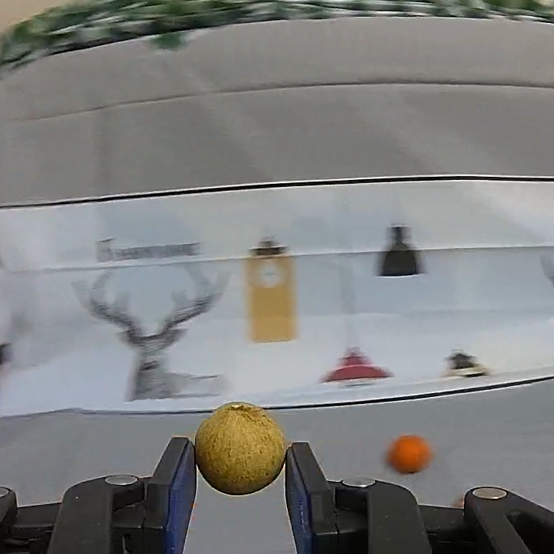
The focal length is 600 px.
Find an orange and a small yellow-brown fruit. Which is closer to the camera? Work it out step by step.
Orange: at (407, 455), depth ≈ 53.2 cm
Small yellow-brown fruit: at (240, 444), depth ≈ 13.1 cm
Depths: 13.1 < 53.2
Closer: small yellow-brown fruit
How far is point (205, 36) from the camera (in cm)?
73.3
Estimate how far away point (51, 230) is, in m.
0.75
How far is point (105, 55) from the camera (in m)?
0.75
